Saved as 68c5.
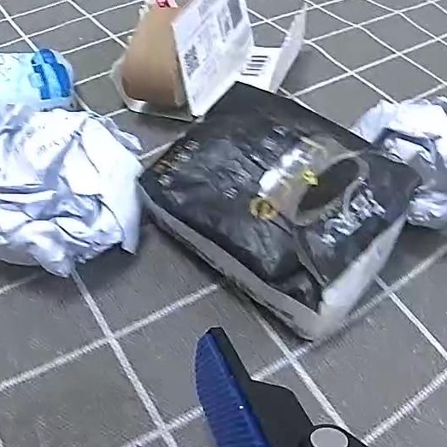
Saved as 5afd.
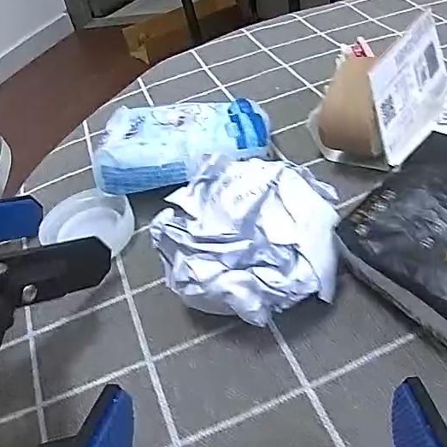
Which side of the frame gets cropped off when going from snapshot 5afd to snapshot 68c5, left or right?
Left

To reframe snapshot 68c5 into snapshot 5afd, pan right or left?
Left

